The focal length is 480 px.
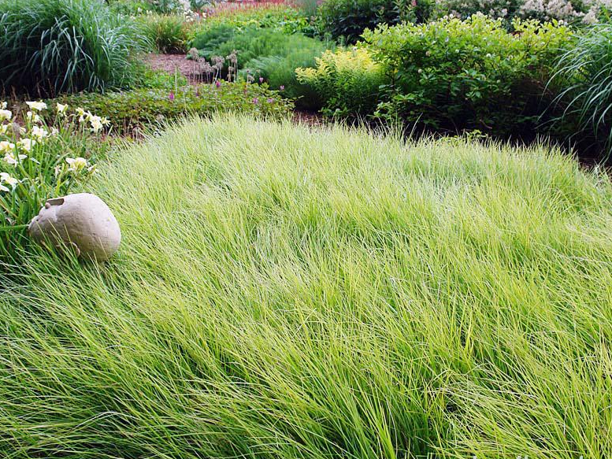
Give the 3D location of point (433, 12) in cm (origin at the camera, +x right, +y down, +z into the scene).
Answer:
(227, -386, 839)

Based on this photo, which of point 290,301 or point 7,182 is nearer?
point 290,301

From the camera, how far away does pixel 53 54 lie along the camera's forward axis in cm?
453

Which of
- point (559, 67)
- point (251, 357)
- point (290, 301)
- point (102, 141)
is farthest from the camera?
point (559, 67)

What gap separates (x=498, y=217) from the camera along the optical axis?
201 centimetres

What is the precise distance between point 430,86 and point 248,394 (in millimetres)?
3928

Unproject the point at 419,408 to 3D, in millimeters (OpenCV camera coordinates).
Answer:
(264, 414, 1121)

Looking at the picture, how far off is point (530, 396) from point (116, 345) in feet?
3.35

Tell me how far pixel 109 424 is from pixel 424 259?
3.57 ft

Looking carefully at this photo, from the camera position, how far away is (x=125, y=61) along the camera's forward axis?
525 cm

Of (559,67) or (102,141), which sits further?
(559,67)

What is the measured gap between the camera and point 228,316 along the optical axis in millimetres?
1442

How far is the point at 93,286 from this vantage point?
1.61 meters

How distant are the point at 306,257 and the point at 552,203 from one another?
133 centimetres

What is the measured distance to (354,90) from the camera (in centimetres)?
495

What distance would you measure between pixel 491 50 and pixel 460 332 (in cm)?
386

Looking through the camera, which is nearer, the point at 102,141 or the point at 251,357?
the point at 251,357

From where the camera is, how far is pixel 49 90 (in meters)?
4.86

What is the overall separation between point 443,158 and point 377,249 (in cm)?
130

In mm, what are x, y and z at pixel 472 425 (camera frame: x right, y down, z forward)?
(383, 449, 1107)

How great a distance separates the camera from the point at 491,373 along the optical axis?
1.20 meters

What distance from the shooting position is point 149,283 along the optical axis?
1656 millimetres

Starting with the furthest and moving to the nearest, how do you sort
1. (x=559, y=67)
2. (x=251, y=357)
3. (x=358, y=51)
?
(x=358, y=51), (x=559, y=67), (x=251, y=357)
